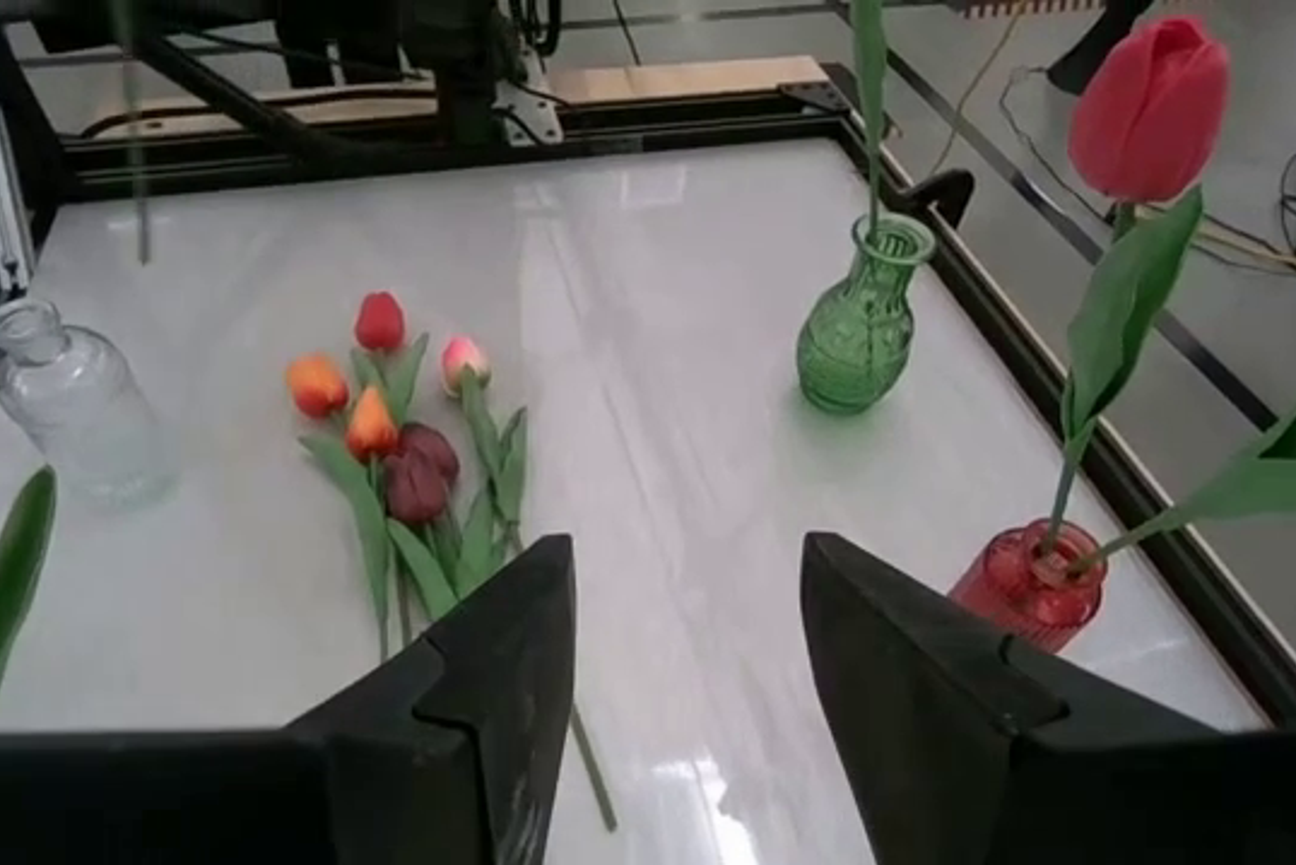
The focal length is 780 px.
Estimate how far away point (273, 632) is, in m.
0.434
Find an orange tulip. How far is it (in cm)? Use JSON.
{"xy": [372, 430], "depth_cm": 48.5}
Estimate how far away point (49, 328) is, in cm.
40.5
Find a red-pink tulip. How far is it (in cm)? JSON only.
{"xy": [1152, 104], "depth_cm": 18.4}
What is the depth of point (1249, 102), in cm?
275.2
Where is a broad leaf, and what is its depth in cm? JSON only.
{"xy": [1130, 285], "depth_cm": 22.8}
